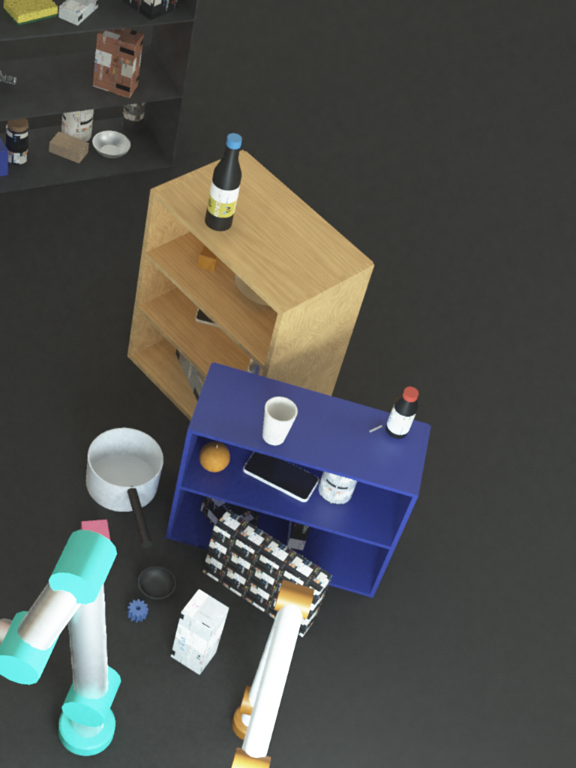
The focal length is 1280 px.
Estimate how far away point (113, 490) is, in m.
2.856
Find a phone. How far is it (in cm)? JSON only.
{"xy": [281, 475], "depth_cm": 280.2}
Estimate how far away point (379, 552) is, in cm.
292.8
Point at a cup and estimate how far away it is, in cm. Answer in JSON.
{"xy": [278, 419], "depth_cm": 262.6}
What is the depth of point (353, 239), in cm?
367.4
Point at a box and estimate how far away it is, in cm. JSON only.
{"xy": [260, 566], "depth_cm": 271.6}
